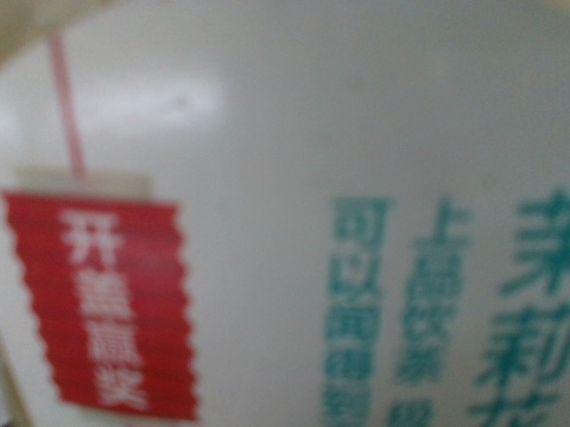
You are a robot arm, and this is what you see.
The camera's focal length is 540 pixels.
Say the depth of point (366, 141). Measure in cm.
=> 9.5
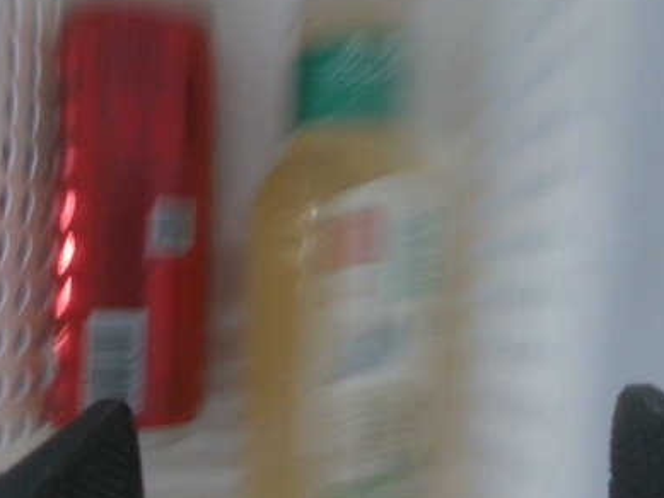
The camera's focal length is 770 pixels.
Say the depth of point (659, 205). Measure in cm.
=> 33.3
